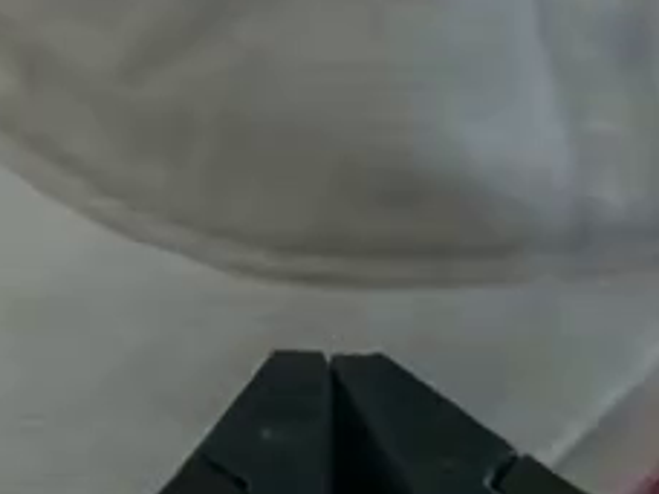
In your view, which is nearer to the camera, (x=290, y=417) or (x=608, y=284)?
(x=290, y=417)

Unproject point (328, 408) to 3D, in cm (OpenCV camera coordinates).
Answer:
(0.0, 1.5, 8.8)

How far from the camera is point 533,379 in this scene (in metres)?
0.106

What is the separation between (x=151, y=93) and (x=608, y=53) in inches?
1.87

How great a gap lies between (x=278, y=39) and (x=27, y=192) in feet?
0.140

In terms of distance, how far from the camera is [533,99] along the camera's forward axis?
96 mm

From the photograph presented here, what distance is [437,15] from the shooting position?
0.090 m

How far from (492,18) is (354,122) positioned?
0.017 m

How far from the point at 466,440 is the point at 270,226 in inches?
1.44

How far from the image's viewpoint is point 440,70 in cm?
9.2

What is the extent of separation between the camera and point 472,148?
9.6cm

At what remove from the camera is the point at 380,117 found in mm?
94

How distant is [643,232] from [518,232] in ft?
0.043

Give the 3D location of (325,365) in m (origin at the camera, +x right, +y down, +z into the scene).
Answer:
(-0.001, 0.012, 0.099)

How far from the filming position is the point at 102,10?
96 mm

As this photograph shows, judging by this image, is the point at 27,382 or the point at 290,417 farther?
the point at 27,382

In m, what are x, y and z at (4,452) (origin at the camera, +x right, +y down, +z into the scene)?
(-0.039, 0.025, 0.109)

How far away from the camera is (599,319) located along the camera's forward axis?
0.106 m

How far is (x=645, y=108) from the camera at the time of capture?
0.323 ft

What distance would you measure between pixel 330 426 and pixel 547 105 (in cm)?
3.9
